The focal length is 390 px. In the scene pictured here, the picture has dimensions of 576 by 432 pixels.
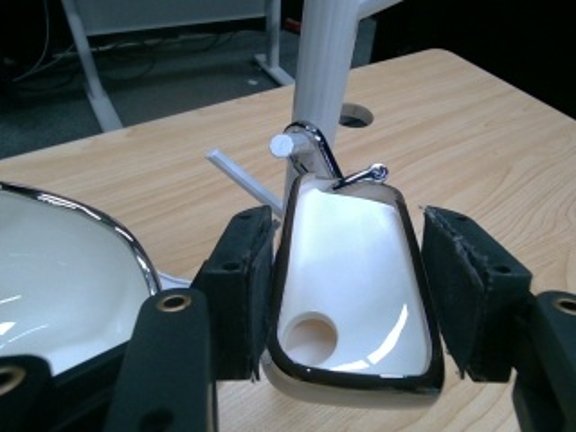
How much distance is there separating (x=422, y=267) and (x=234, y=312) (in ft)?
0.151

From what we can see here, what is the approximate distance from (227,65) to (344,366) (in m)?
1.922

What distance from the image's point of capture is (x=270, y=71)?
1.759 metres

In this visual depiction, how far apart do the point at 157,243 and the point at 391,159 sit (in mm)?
231

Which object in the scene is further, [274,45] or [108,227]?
[274,45]

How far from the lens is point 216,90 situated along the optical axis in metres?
1.664

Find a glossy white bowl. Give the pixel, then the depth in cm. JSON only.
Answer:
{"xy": [27, 261], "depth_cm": 19.9}

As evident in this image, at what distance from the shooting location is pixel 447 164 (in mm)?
381

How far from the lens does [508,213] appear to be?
339mm

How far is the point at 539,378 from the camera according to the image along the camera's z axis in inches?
2.46

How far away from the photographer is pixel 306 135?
0.428 feet

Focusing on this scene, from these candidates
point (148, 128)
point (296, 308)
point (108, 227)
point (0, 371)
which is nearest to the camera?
point (0, 371)

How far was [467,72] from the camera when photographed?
0.529 metres

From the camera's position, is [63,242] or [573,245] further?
[573,245]

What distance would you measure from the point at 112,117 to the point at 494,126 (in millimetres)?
1346

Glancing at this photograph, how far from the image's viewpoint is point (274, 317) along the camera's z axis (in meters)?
0.080

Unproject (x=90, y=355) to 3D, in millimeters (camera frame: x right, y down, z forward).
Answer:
(-107, 76, 217)

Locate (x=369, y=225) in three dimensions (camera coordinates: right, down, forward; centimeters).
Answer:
(2.1, 0.2, 9.7)

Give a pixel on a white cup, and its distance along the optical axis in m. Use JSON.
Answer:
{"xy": [348, 288], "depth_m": 0.084}
